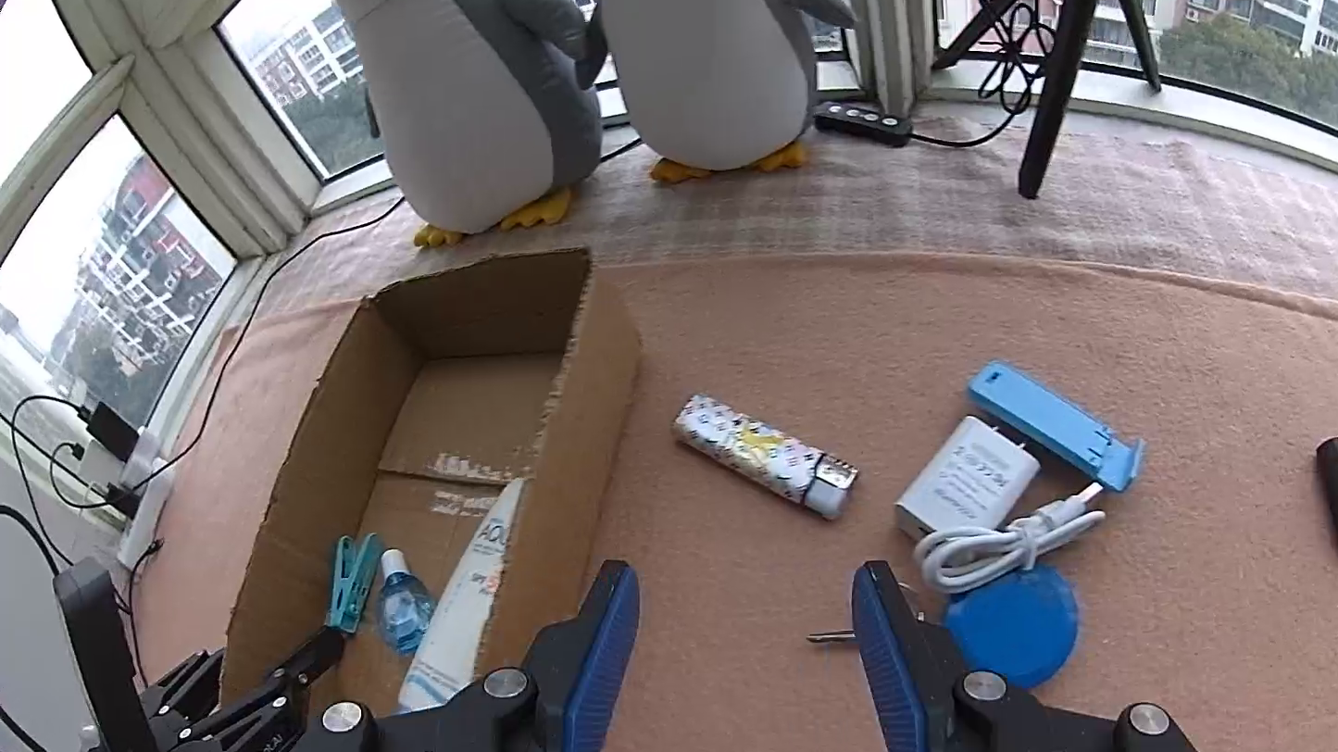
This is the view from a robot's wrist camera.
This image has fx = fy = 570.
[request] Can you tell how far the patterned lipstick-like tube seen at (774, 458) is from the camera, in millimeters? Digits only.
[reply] 228
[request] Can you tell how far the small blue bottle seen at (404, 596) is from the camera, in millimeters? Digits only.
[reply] 228
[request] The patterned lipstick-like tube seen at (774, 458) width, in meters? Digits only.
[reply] 0.023
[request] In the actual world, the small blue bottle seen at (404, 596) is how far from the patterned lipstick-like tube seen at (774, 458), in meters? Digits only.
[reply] 0.186
